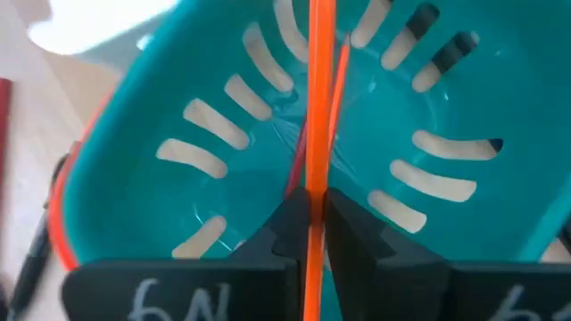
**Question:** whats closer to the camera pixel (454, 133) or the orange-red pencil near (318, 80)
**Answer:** the orange-red pencil near (318, 80)

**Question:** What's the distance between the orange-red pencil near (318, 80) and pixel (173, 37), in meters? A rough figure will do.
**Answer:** ~0.06 m

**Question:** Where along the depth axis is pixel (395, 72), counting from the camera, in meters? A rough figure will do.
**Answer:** ~0.20 m

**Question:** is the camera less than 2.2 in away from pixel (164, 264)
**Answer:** yes

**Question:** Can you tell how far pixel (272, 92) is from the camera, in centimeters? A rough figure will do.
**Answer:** ~20 cm

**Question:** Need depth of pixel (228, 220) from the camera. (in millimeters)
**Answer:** ~198 mm

